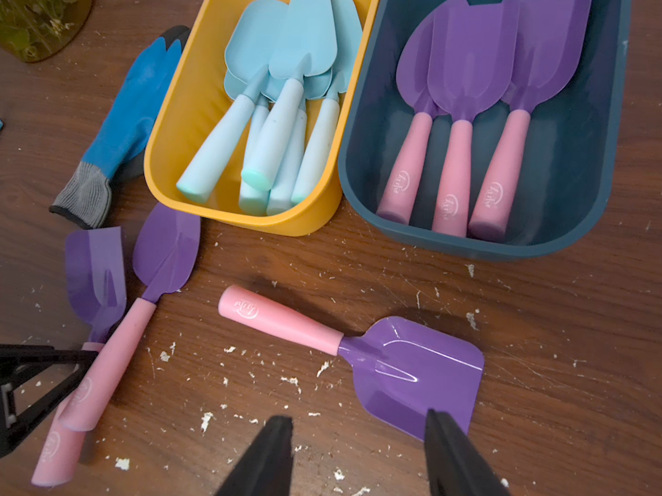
Using the gripper's own axes, the move from the fingertips to the dark teal plastic tub located at (573, 130) is 17 centimeters to the right, 6 centimeters up and 19 centimeters forward.
The lateral offset of the yellow plastic tub located at (195, 106) from the gripper fingertips is 14 centimeters to the left.
To reach the pale aqua shovel located at (303, 56), the hand has to go left.
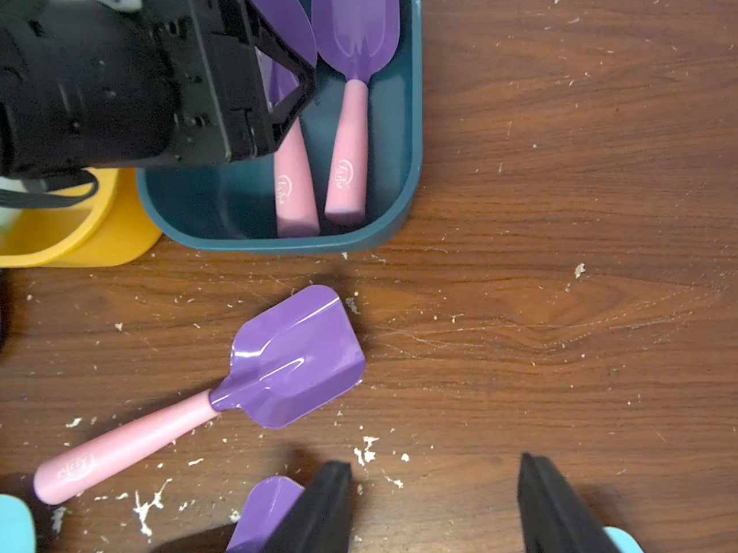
Using the gripper's own axes, the move from the fingertips to the yellow bin located at (104, 231) is 18 centimeters to the left, 0 centimeters up and 14 centimeters forward.
The lateral offset of the purple scoop shovel located at (296, 360) from the gripper fingertips is 8 centimeters to the left.
